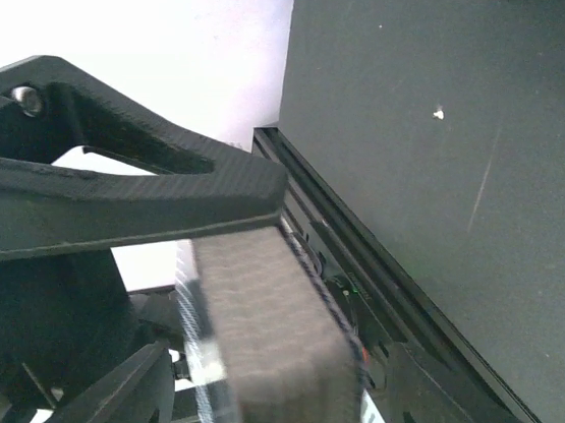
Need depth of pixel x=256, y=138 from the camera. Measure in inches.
roughly 22.4 inches
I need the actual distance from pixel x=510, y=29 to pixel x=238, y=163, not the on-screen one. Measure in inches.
roughly 7.2 inches
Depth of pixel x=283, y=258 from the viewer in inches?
roughly 2.7 inches
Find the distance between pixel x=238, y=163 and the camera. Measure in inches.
roughly 3.3 inches
